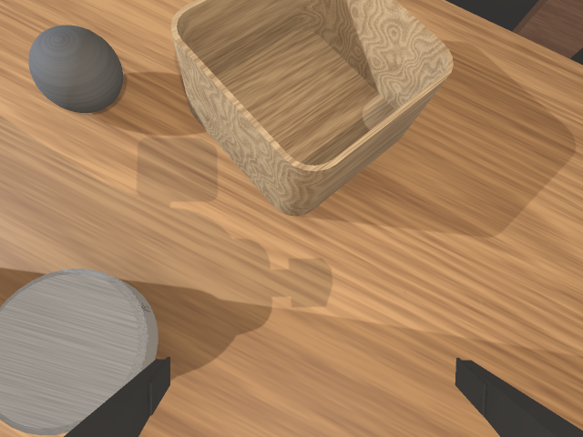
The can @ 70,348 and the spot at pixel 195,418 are 0.083 m apart.
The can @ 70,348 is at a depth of 0.192 m.
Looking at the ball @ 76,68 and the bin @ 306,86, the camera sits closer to the ball.
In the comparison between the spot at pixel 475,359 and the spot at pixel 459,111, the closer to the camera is the spot at pixel 475,359.
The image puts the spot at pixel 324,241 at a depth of 0.265 m.
